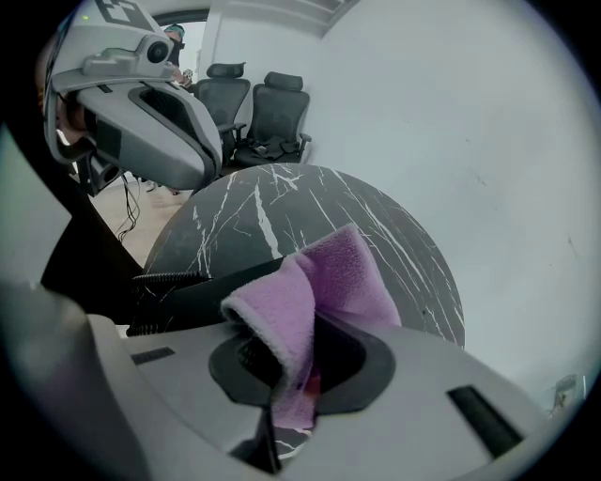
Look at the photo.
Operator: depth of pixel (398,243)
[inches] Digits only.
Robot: 13.9
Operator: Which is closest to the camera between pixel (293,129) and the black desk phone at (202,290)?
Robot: black desk phone at (202,290)
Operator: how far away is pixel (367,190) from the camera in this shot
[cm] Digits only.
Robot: 49.0
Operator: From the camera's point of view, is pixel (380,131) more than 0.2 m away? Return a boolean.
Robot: true
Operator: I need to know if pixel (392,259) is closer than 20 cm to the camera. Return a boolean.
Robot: false
